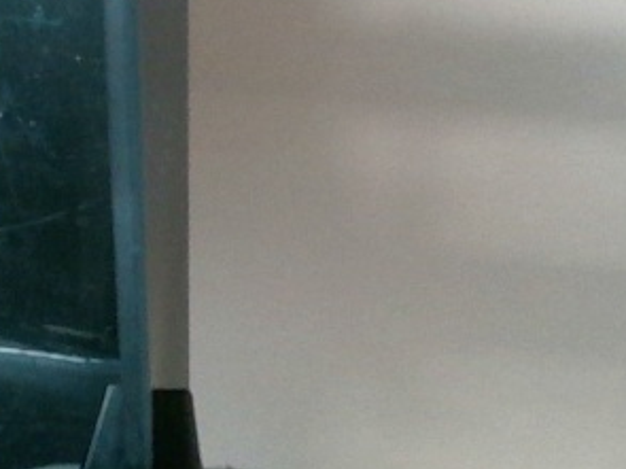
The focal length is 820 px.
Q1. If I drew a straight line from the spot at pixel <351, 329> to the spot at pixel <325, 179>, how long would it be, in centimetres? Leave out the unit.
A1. 6.1

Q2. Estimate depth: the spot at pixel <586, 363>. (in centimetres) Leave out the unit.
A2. 32.1

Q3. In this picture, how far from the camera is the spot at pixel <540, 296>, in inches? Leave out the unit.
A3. 12.3

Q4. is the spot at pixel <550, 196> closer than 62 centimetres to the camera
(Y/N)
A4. Y

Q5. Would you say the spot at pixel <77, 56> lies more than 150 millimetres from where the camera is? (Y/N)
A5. Y

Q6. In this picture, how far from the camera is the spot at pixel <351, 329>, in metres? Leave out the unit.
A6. 0.319

